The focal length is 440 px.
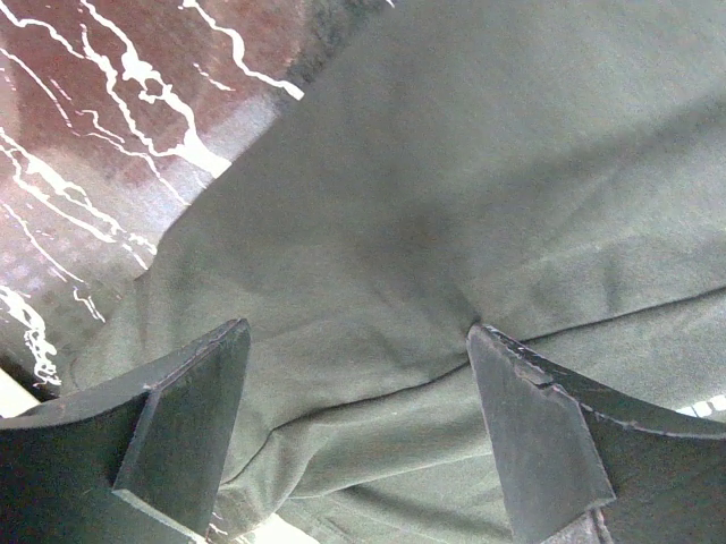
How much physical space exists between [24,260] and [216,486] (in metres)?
0.154

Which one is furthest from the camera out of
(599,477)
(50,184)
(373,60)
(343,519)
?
(343,519)

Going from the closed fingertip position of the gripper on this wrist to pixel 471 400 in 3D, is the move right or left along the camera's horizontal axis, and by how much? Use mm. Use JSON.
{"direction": "right", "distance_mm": 43}

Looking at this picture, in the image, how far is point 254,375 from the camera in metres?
0.197

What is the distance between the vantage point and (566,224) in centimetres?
12.8

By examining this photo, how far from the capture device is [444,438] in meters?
0.186

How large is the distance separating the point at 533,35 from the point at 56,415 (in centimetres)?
12.5

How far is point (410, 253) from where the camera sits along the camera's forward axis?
146 millimetres

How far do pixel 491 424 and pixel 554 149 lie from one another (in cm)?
7.9

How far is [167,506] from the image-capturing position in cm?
8.8

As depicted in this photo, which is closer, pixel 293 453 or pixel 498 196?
pixel 498 196

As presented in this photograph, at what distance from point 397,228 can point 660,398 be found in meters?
0.105

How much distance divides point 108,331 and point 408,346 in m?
0.144

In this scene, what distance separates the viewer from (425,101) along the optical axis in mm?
120

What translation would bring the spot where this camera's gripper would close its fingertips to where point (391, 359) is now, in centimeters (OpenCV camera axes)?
(1.3, 1.3, 2.4)

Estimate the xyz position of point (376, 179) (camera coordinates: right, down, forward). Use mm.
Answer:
(3, -30, 136)

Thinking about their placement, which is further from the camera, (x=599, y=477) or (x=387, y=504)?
(x=387, y=504)

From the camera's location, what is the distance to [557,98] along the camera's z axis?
0.111m

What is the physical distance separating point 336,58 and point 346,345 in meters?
0.103

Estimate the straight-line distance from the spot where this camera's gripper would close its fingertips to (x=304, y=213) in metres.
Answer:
0.044

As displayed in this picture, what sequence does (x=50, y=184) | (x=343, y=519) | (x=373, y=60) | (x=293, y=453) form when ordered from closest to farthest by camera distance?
(x=373, y=60) < (x=50, y=184) < (x=293, y=453) < (x=343, y=519)

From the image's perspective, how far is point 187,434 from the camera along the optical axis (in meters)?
0.098

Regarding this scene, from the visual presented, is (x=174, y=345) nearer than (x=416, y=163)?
No

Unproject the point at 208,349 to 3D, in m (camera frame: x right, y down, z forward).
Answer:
(-0.040, 0.019, 0.112)

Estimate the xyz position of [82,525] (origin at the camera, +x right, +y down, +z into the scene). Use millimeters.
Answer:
(-42, 37, 65)

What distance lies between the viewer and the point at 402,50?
0.377ft

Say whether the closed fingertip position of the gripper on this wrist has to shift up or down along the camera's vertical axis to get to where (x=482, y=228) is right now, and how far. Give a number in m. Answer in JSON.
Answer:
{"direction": "up", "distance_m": 0.034}
